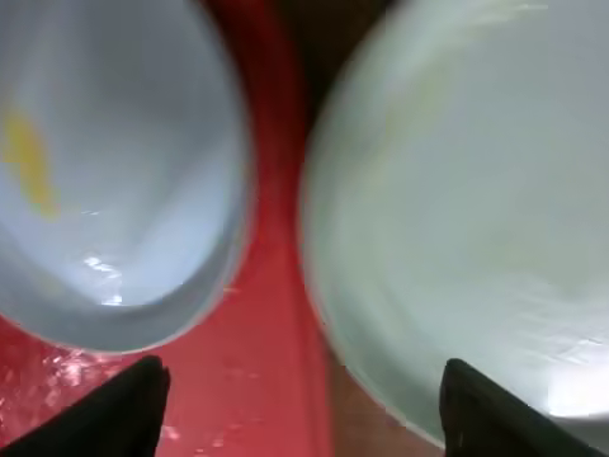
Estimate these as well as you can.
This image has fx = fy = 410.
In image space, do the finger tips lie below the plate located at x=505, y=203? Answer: Yes.
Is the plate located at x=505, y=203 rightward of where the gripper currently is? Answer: Yes.
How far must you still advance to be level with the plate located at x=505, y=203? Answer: 6.9 centimetres.
